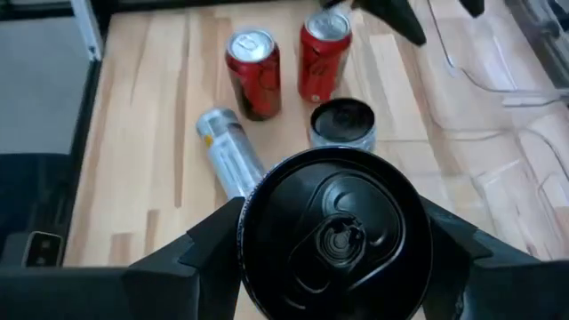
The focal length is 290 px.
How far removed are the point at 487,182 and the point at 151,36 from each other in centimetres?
58.5

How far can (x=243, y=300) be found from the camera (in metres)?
0.332

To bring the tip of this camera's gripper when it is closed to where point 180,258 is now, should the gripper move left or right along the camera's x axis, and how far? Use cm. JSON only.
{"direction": "left", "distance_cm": 3.4}

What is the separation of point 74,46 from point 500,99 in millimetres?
716

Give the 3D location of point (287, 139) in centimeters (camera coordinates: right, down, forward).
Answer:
(-0.2, -3.4, 41.8)

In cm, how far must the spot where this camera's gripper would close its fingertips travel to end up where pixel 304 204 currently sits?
2.6

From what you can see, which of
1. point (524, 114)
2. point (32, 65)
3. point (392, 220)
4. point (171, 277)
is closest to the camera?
point (171, 277)

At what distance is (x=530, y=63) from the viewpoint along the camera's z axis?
0.474m

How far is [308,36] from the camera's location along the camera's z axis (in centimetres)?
34.1

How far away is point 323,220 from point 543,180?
1.493 feet

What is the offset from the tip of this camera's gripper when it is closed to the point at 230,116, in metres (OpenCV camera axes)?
(-0.086, -0.078, 0.267)

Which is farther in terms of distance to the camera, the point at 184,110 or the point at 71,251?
the point at 184,110

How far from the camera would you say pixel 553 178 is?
389 millimetres

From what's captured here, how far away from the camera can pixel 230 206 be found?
95mm

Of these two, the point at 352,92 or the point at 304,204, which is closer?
the point at 304,204

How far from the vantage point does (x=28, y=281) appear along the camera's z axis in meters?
0.035

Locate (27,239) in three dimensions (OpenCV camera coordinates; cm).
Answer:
(-28.6, 8.4, 31.1)

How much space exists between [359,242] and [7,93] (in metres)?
0.620

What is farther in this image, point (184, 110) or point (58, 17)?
point (58, 17)

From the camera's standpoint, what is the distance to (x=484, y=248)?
67 mm

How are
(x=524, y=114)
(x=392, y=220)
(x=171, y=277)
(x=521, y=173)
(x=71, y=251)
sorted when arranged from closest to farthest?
(x=171, y=277)
(x=392, y=220)
(x=71, y=251)
(x=521, y=173)
(x=524, y=114)

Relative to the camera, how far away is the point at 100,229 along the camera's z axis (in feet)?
1.206

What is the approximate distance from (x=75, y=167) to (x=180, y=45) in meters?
0.257

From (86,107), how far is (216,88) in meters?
0.204

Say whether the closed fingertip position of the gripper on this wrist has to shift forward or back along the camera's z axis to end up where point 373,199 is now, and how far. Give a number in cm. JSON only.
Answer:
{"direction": "back", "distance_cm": 2.4}

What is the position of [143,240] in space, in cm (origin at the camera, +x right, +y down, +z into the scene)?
(-18.3, 9.8, 36.1)

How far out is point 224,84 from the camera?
0.461 metres
